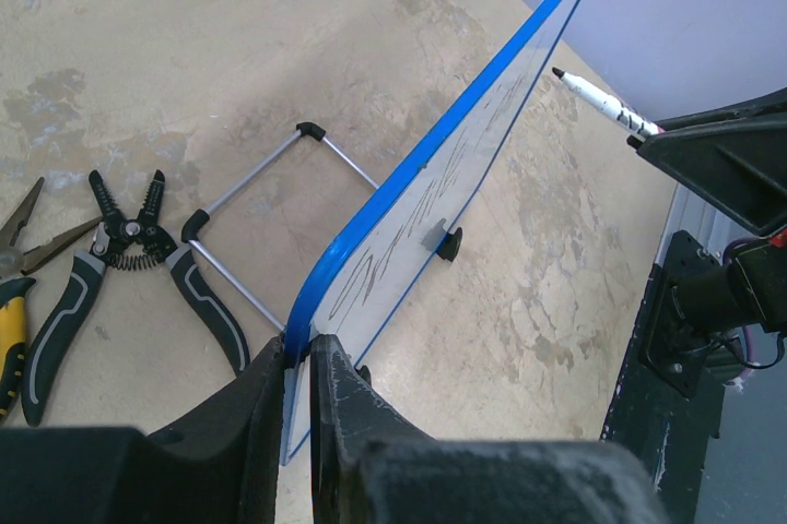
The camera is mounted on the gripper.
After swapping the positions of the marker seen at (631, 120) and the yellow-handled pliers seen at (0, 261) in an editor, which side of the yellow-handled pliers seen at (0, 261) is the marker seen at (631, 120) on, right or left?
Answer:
Left
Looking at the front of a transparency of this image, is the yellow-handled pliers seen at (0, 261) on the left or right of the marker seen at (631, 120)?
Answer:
Left
